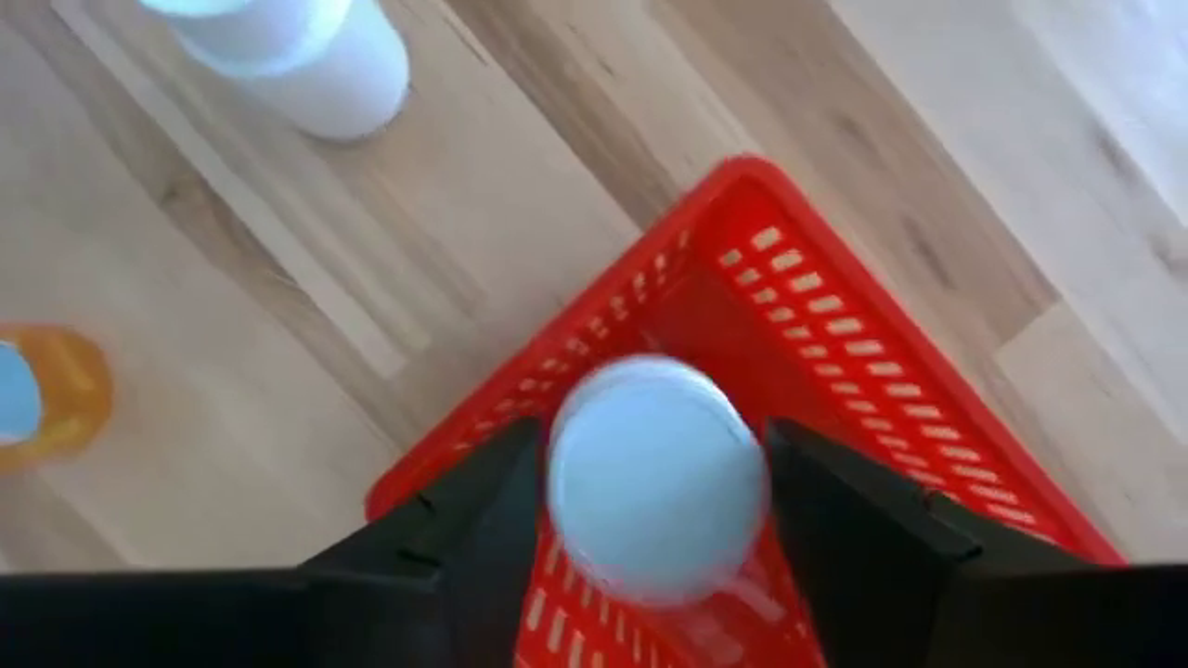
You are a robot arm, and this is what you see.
Input: If one person said the orange-bodied bottle at (47, 394) is left of the all-white cylindrical bottle at (297, 47) and another said the all-white cylindrical bottle at (297, 47) is left of the orange-bodied bottle at (47, 394), which claim would be right, the first claim or the second claim?
Output: the first claim
Input: With the photo rotated by one half turn, is the orange-bodied bottle at (47, 394) to the left or right of the all-white cylindrical bottle at (297, 47)?
Output: right
Input: By the rule that equal-sized things look smaller with distance, which of two equal-sized objects at these positions would seem smallest, the orange-bodied bottle at (47, 394) or the small pill bottle at (652, 474)?
Output: the orange-bodied bottle
